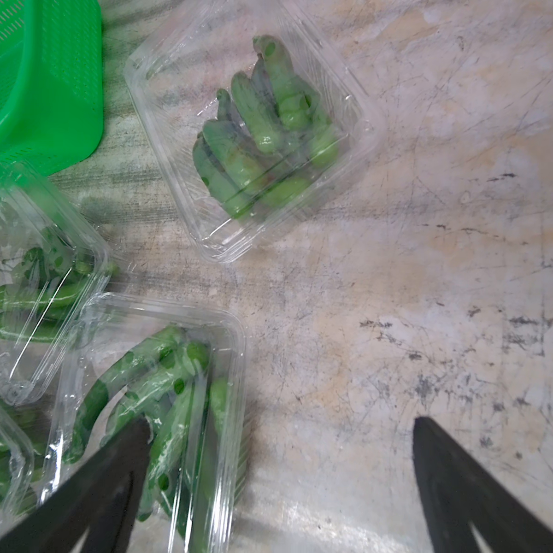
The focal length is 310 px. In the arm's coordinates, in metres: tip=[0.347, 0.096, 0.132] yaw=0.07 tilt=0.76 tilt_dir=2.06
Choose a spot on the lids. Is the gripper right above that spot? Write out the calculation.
Lids: pixel (279, 62)
Where the gripper would land: (346, 386)
Gap right in the image ≈ -0.033 m
Gap up in the image ≈ 0.208 m
Image right, in the arm's axes = (cos(yaw), sin(yaw)) = (cos(0.07), sin(0.07)) = (0.998, 0.070)
Image up, in the arm's axes = (-sin(yaw), cos(yaw)) = (-0.070, 0.998)
Move = gap right × image right + gap up × image up = -0.033 × (0.998, 0.070) + 0.208 × (-0.070, 0.998) = (-0.047, 0.205) m
Goal = tip + move = (0.347, 0.096) + (-0.047, 0.205) = (0.300, 0.301) m
Distance to move = √((-0.047)² + 0.205²) = 0.210 m
Lined up (within 0.02 m)? 0.210 ≥ 0.02, so no
